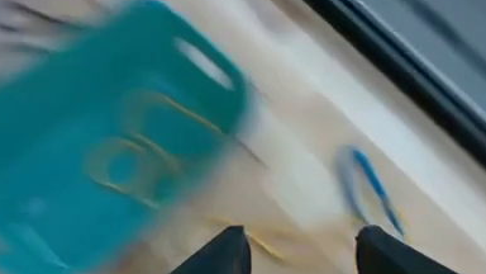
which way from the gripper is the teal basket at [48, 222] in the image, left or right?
left
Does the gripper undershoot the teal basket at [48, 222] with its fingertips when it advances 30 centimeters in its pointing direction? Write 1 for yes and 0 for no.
0
